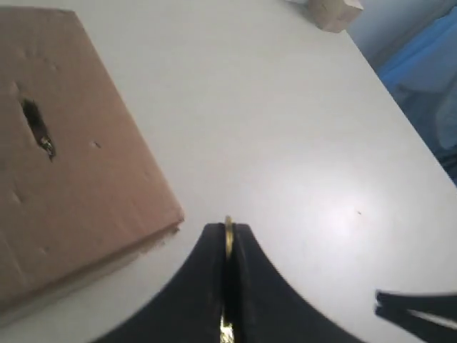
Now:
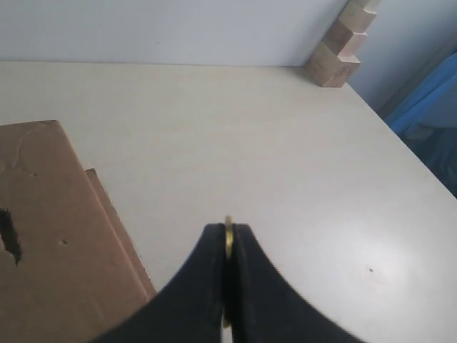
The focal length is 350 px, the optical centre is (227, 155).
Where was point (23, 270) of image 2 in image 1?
[56, 167]
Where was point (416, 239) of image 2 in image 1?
[395, 187]
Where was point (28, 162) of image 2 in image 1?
[49, 53]
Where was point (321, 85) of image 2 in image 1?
[321, 28]
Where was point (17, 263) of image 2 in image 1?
[51, 159]
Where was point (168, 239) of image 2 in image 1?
[176, 161]
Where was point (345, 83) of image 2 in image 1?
[344, 30]
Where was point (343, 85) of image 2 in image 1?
[342, 31]
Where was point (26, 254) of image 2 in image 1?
[58, 150]
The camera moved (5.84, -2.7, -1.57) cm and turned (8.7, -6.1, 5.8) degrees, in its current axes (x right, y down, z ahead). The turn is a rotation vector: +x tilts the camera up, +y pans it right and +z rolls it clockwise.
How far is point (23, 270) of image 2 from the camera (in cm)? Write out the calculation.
Same point in image 1: (56, 167)
Lens distortion: small
Without the rotation = (56, 167) rotated by (-8.7, 6.1, -5.8) degrees = (102, 234)
Disparity in x = 102 - 23 = 79 px
Pixels from centre = 102 - 227 = -125 px
Depth = (focal length * move right - pixels from centre * move ahead) / disparity = (350 * 5.84 - (-125) * (-1.57)) / 79 = (2044 - 196.25) / 79 = 1847.75 / 79 = 23.4 cm
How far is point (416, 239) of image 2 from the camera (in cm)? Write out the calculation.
Same point in image 1: (395, 187)
Lens distortion: small
Without the rotation = (395, 187) rotated by (-8.7, 6.1, -5.8) degrees = (454, 225)
Disparity in x = 454 - 416 = 38 px
Pixels from centre = 454 - 227 = 227 px
Depth = (focal length * move right - pixels from centre * move ahead) / disparity = (350 * 5.84 - 227 * (-1.57)) / 38 = (2044 - (-356.39)) / 38 = 2400.39 / 38 = 63.2 cm
